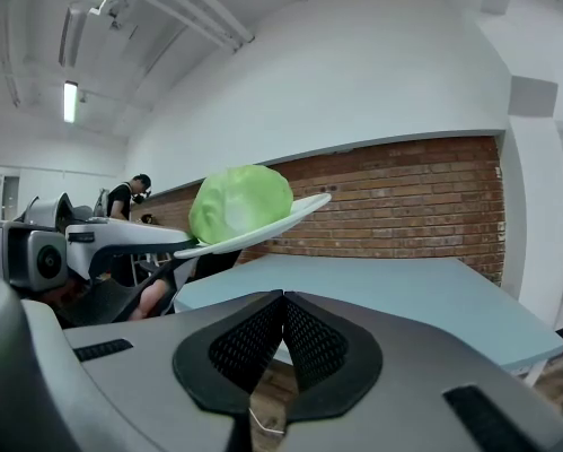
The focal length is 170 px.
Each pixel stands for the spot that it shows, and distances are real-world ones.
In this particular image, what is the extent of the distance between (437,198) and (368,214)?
1.284ft

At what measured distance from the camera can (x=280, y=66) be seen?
941 millimetres

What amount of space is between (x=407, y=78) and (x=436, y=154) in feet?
1.454

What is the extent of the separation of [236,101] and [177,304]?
1.457 m

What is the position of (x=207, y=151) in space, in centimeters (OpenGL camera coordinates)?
(-67.5, 65.2, -136.9)

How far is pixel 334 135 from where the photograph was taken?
831 mm

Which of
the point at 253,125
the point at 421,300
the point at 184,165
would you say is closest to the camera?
the point at 421,300

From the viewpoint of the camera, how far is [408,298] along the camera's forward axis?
0.441m

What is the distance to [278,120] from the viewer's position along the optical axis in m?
0.995

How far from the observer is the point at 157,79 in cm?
157.8

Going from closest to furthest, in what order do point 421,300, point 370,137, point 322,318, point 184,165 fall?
point 322,318 → point 421,300 → point 370,137 → point 184,165

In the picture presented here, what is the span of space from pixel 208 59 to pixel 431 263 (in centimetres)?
275.8

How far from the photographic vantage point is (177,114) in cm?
166.2

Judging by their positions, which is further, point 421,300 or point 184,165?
point 184,165

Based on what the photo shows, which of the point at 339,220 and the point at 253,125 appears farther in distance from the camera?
the point at 253,125

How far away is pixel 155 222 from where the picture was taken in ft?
7.597

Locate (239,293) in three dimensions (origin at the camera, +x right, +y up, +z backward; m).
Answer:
(-0.155, -0.253, -0.617)

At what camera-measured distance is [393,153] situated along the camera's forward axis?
0.794m

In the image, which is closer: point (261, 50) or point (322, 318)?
point (322, 318)

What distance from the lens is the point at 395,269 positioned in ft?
2.283

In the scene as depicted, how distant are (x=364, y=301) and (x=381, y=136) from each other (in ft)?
2.503

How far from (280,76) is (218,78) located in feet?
2.644

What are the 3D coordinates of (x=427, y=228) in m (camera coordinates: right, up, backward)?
(0.772, -0.034, -0.746)
